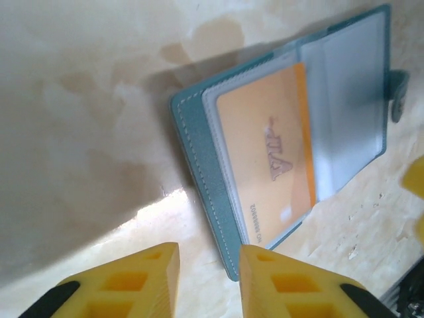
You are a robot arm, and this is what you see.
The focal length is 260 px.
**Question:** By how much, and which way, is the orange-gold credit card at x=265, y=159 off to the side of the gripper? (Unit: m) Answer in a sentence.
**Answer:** With respect to the gripper tips, the lateral displacement of the orange-gold credit card at x=265, y=159 is 0.026 meters right.

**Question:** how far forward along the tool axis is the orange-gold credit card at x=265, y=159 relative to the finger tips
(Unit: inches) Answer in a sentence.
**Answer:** The remaining forward travel before the fingers are even with the orange-gold credit card at x=265, y=159 is 1.7 inches.

